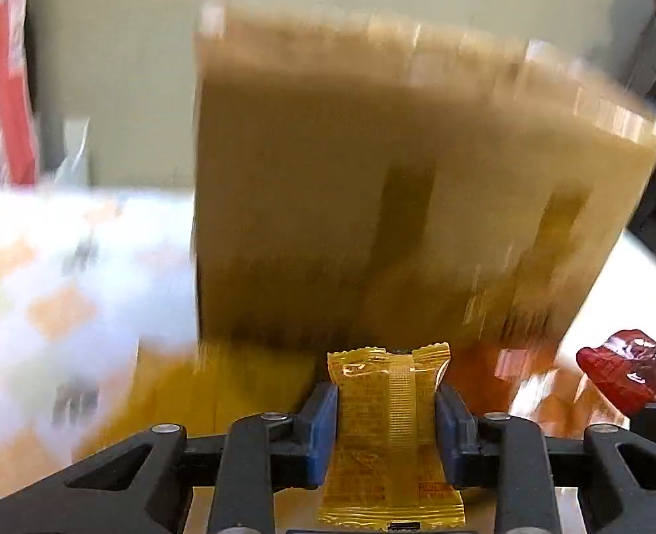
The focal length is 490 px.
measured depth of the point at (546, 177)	27.6 centimeters.
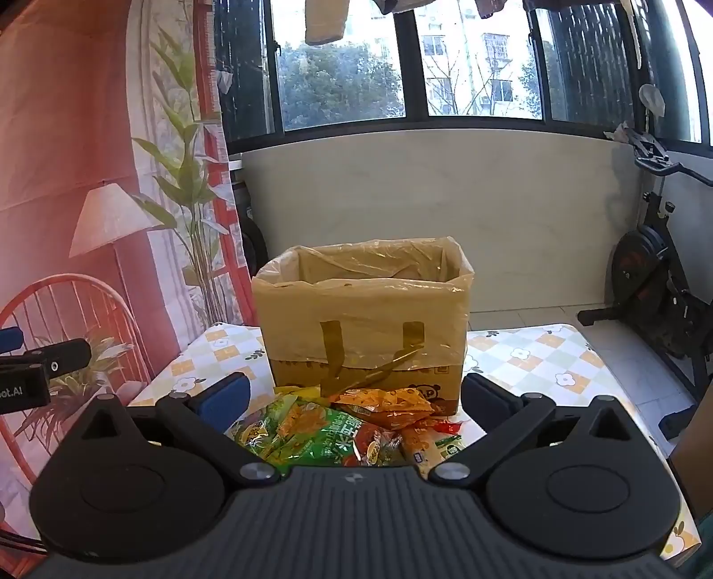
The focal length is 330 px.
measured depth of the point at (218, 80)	139.9 centimeters.
